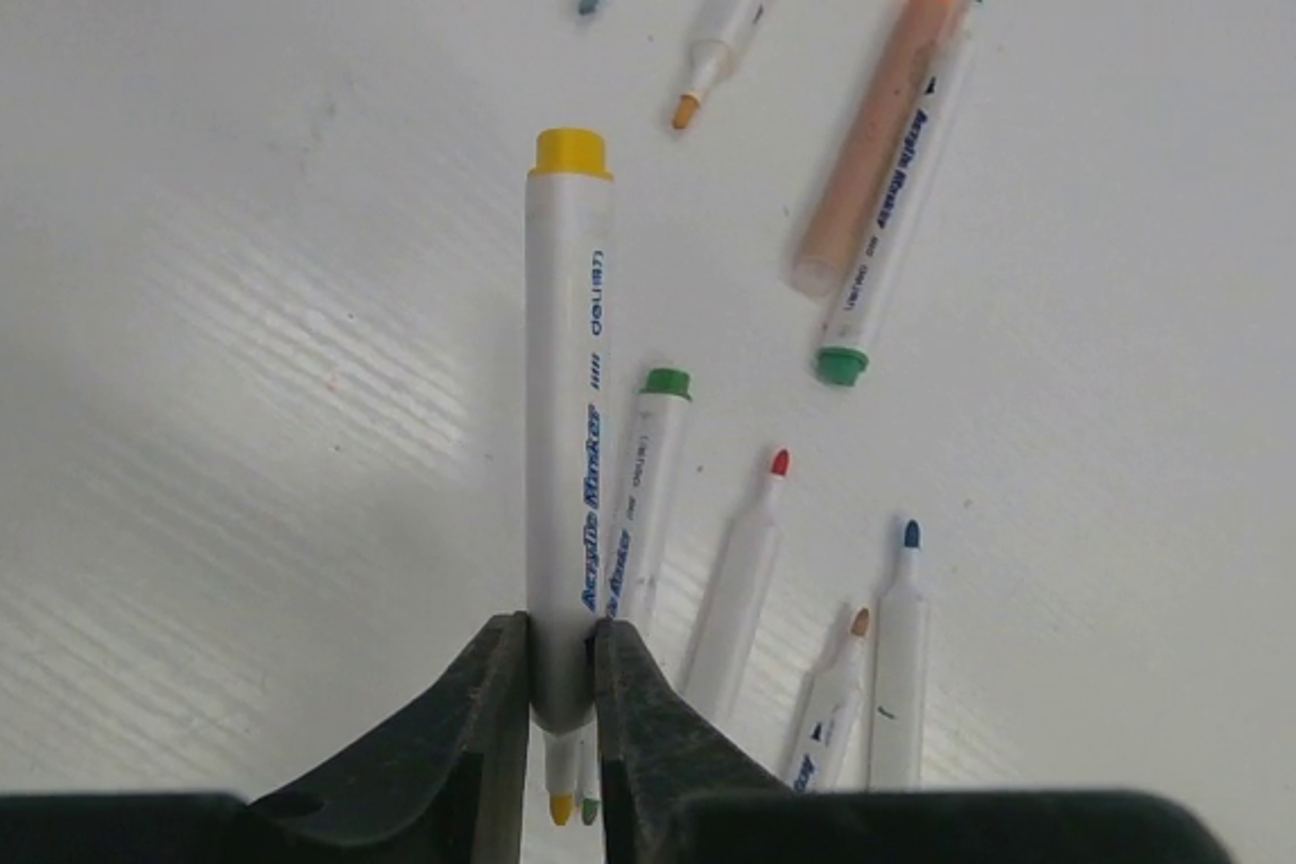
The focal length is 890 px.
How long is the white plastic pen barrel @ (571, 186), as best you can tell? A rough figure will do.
approximately 11cm
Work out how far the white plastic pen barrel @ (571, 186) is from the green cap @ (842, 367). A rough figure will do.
approximately 12cm
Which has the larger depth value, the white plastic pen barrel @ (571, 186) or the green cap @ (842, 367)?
the green cap
